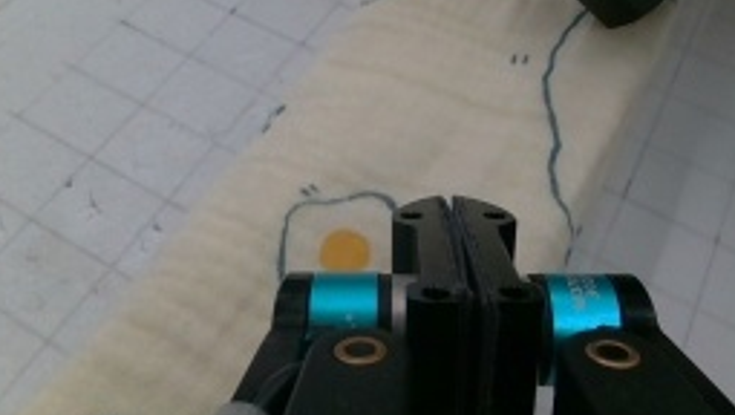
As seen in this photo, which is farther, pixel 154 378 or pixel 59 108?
pixel 59 108

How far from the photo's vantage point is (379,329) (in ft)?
0.24

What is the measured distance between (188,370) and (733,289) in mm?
122

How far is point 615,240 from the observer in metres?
0.15

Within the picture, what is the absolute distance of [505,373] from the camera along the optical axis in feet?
0.25

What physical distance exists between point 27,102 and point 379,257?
0.11m

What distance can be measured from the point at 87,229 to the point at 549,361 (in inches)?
4.38

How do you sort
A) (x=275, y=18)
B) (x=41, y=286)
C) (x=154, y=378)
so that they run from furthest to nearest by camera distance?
(x=275, y=18) → (x=41, y=286) → (x=154, y=378)

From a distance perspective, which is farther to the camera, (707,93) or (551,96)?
(707,93)

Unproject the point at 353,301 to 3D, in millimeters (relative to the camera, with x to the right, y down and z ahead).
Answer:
(-2, 12, 80)

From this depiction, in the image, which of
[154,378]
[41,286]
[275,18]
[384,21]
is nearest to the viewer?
[154,378]

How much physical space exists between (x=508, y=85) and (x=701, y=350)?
0.07 meters

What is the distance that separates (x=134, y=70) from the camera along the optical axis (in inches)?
6.71

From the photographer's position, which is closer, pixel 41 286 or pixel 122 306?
pixel 122 306

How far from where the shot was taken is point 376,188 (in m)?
0.12

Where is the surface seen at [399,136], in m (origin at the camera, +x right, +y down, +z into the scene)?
(0.007, -0.015, 0.135)

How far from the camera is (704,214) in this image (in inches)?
6.02

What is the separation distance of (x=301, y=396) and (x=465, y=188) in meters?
0.06

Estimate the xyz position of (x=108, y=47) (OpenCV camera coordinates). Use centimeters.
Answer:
(-7.1, -4.4, 17.4)

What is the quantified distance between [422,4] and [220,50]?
57mm

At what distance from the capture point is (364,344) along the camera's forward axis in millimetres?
71

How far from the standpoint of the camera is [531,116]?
13.9 centimetres

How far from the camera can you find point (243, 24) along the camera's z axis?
0.18 metres
